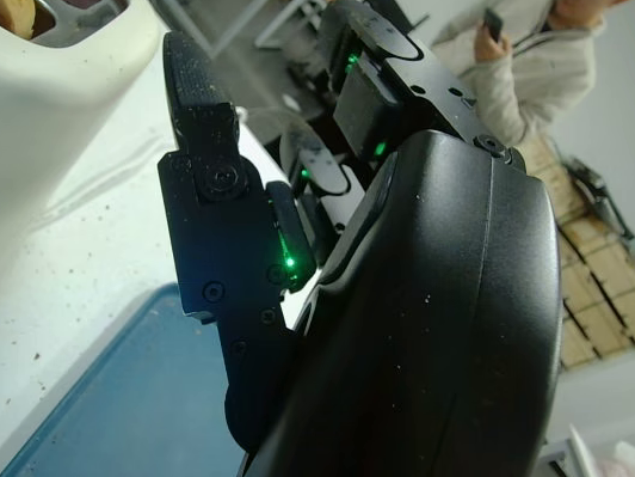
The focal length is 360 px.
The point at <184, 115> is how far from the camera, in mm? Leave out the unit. 78
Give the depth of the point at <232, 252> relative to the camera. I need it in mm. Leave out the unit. 73
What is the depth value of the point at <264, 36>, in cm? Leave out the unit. 284.8
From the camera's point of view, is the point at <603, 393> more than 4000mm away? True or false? False.
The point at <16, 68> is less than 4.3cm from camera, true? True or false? False.
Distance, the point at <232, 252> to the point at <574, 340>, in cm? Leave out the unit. 329.6
